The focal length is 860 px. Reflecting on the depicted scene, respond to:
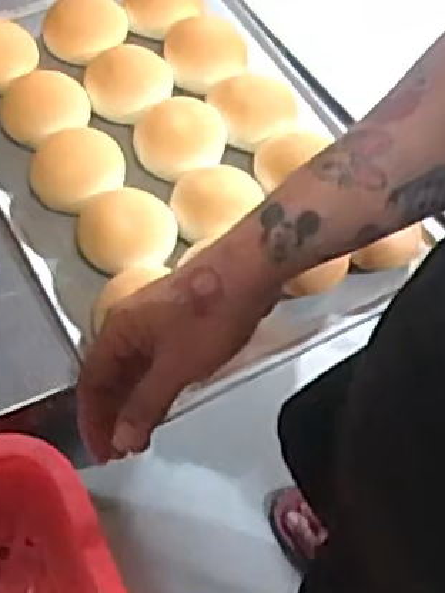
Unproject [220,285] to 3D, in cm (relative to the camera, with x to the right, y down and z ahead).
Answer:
(-0.2, -0.7, 48.6)

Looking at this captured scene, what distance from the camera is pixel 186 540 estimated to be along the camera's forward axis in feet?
4.452

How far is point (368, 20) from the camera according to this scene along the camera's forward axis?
1123 mm

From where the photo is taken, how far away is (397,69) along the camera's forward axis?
3.863 ft

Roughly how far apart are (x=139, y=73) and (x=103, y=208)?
0.153m

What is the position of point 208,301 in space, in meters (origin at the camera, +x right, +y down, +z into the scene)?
(-0.009, 0.002, 0.487)

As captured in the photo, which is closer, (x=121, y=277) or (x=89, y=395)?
(x=89, y=395)

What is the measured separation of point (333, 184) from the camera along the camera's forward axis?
0.478 metres

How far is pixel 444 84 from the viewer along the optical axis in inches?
18.14

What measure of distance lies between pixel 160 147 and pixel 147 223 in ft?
0.276

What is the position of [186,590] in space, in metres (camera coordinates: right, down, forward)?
(-0.058, 0.427, 1.309)

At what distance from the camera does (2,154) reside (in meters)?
0.770

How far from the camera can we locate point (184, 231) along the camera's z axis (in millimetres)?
728

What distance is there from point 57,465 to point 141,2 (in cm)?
46.8

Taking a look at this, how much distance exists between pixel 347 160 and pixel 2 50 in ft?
1.439

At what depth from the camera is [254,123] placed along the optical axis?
778 millimetres

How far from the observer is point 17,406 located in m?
0.657

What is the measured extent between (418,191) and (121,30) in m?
0.455

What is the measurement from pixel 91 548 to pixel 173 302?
0.235m
